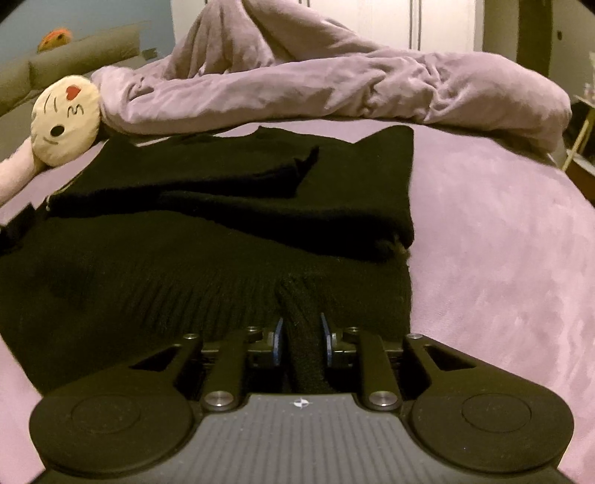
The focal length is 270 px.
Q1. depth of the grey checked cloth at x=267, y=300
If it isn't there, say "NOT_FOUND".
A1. NOT_FOUND

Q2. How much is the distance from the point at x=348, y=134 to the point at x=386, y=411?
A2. That's roughly 18.4 in.

